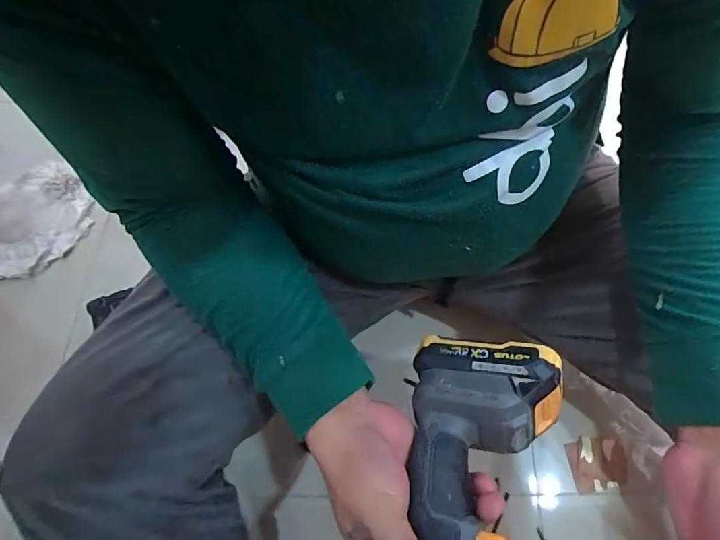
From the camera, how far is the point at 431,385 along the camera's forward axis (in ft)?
1.050

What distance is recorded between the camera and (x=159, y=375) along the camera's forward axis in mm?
352

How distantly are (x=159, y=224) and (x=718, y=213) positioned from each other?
39.2 cm

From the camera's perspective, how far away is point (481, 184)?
288mm

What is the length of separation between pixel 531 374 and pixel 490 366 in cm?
3.0

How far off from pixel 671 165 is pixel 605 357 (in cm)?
18.9

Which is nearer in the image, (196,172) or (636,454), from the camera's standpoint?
(196,172)

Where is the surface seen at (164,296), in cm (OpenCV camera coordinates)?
(-17.1, 2.3, 39.0)

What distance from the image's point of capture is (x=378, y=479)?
10.55 inches

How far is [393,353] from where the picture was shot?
575mm

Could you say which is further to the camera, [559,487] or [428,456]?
[559,487]

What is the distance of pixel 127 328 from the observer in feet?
1.218

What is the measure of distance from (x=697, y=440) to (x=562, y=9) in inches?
10.04

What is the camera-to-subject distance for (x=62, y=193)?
68.2cm

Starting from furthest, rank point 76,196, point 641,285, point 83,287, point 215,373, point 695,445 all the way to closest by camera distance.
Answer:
point 76,196
point 83,287
point 215,373
point 641,285
point 695,445

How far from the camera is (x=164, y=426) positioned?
34.0 centimetres

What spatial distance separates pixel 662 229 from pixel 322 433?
277 mm

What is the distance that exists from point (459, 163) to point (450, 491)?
0.219 metres

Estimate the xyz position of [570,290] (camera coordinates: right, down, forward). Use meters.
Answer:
(0.209, 0.020, 0.396)

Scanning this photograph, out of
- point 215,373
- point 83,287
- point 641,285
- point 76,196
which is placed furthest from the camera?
point 76,196

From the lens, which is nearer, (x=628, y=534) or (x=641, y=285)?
(x=641, y=285)

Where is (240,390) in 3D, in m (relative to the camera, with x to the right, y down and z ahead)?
(-0.106, 0.109, 0.392)

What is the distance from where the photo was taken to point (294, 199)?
0.319 metres
